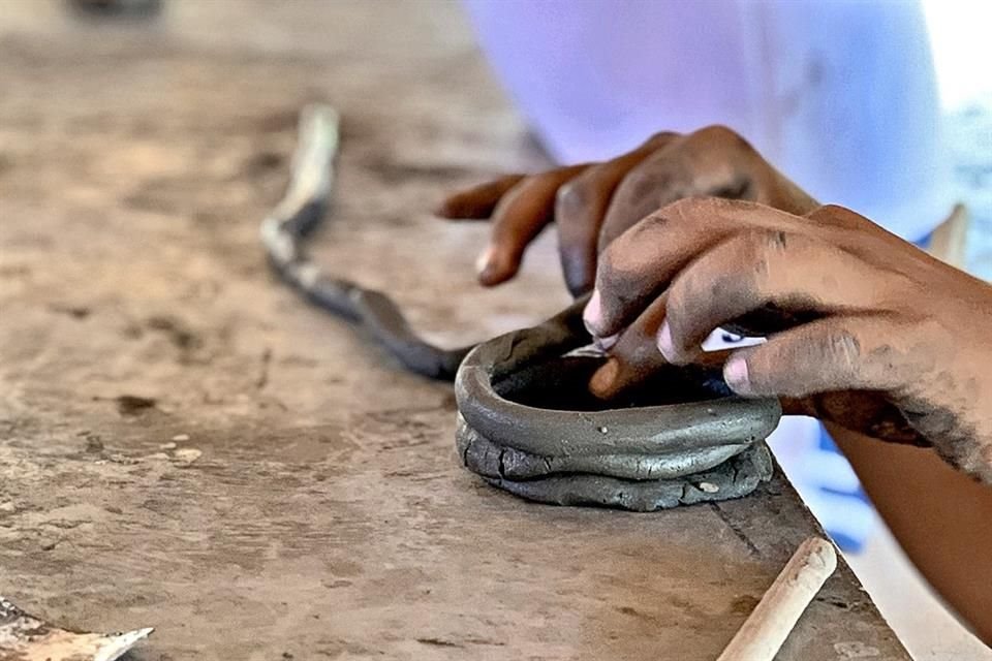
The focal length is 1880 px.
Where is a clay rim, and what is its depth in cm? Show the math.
Position in the image: (594, 425)
Opposite edges: (455, 381), (765, 437)
Span in the image = √((765 − 455)² + (437 − 381)²) = 315 px
True span ≈ 11.0 cm
Distance from the camera = focal length × true span ÷ span in the image = 1880 × 11.0 ÷ 315 = 65.7 cm
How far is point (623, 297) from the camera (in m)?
0.658
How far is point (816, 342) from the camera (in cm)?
60.6
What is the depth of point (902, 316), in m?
0.612
